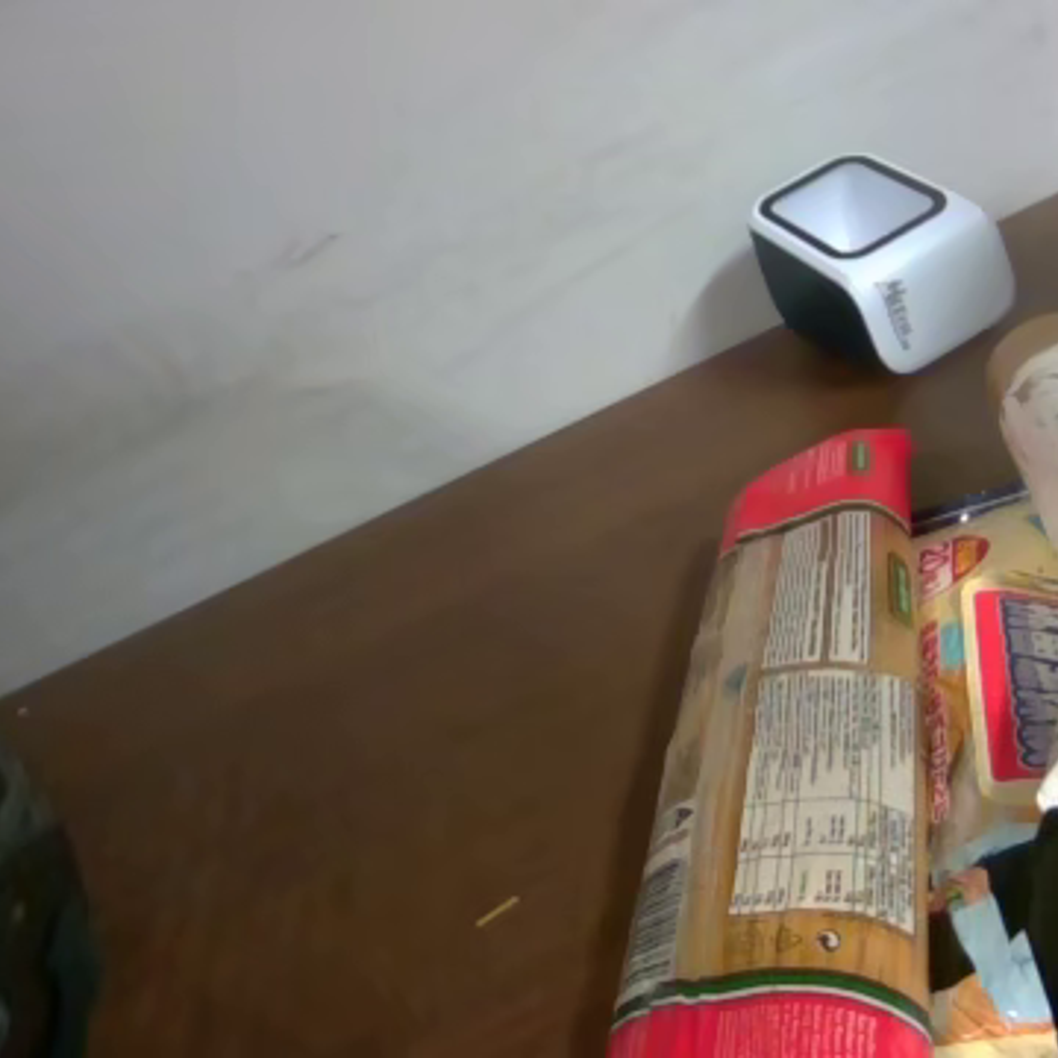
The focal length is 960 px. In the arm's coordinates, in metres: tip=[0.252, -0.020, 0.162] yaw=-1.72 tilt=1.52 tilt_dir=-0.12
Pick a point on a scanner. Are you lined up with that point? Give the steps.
Scanner: pixel (880, 263)
Spot straight below the gripper: below the picture
Error right in the picture ≈ 0.127 m
Error up in the picture ≈ 0.414 m
Picture right, in the arm's axes = (cos(yaw), sin(yaw)) = (cos(-1.72), sin(-1.72)) = (-0.149, -0.989)
Picture up, in the arm's axes = (-sin(yaw), cos(yaw)) = (0.989, -0.149)
Move = error right × picture right + error up × picture up = 0.127 × (-0.149, -0.989) + 0.414 × (0.989, -0.149) = (0.391, -0.187) m
Target = tip + move = (0.252, -0.020) + (0.391, -0.187) = (0.643, -0.207) m
Distance to move = √(0.391² + (-0.187)²) = 0.433 m
Lined up (within 0.02 m)? 0.433 ≥ 0.02, so no
